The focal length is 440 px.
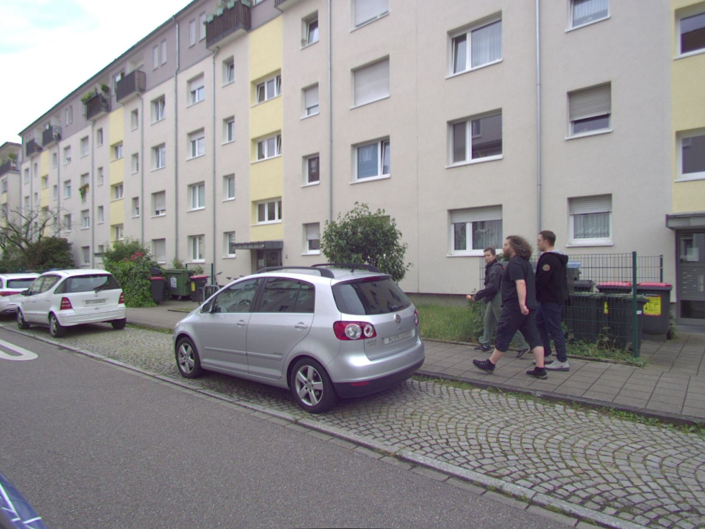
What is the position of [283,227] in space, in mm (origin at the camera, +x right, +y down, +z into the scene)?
(-2920, -1537, 18661)

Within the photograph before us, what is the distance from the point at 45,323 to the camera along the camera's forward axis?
10926 millimetres

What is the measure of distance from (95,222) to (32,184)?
16.4 metres

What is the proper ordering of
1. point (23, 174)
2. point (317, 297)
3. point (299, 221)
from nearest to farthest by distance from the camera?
point (317, 297) → point (299, 221) → point (23, 174)

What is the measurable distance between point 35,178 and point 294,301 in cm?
4854

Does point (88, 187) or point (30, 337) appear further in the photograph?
point (88, 187)

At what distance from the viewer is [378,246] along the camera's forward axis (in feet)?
39.3

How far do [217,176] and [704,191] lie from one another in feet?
62.5

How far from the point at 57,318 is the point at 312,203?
9.71 metres

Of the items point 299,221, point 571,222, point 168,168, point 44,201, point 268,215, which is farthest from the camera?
point 44,201

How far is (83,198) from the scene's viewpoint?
33451 millimetres

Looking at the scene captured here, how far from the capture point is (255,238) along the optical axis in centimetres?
1992

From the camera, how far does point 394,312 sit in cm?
501

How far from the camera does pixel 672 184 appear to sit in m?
10.1

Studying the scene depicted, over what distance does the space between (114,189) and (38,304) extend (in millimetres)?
22486

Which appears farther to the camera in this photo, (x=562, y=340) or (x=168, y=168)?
(x=168, y=168)

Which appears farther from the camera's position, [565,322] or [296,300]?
[565,322]

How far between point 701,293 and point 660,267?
3.24ft

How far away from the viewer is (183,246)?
2395cm

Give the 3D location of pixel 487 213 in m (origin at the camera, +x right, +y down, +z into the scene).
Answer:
(4.01, -1.47, 13.09)

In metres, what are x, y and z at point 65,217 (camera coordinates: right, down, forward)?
(-23.94, -3.85, 36.26)

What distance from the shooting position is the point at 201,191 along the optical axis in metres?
23.5

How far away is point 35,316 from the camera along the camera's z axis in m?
11.2
